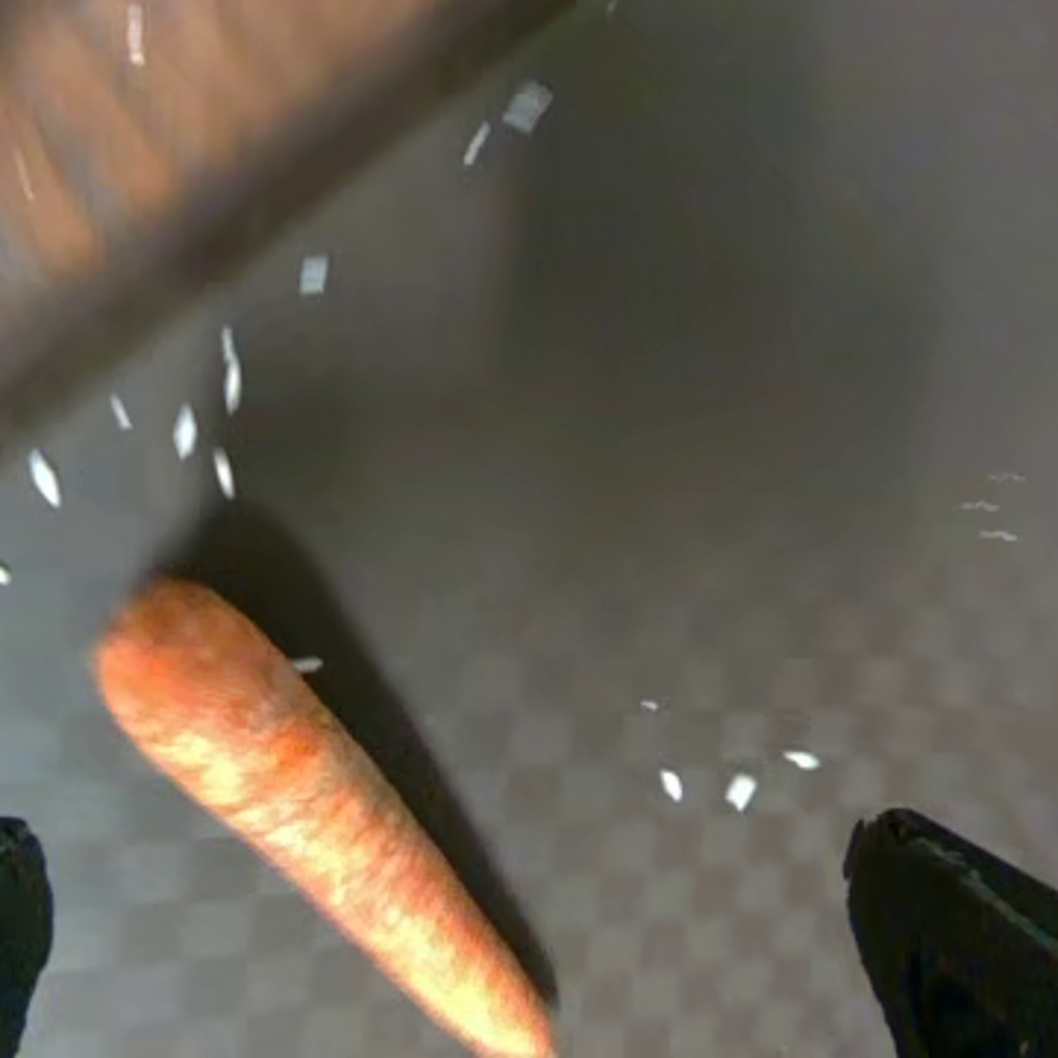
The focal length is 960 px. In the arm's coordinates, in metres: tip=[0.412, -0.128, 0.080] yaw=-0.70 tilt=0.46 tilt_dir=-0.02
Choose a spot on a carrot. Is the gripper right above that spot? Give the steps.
Carrot: at (221, 718)
Going straight down, the gripper lands at: (288, 665)
Offset right in the image ≈ -0.012 m
Offset up in the image ≈ -0.006 m
Image right, in the arm's axes = (cos(yaw), sin(yaw)) = (cos(-0.70), sin(-0.70)) = (0.765, -0.644)
Image up, in the arm's axes = (-sin(yaw), cos(yaw)) = (0.644, 0.765)
Move = offset right * image right + offset up * image up = -0.012 * (0.765, -0.644) + (-0.006) * (0.644, 0.765) = (-0.013, 0.003) m
Target = tip + move = (0.412, -0.128) + (-0.013, 0.003) = (0.399, -0.125) m
Distance to move = sqrt((-0.013)^2 + 0.003^2) = 0.013 m
Lined up (within 0.02 m)? 0.013 < 0.02, so yes
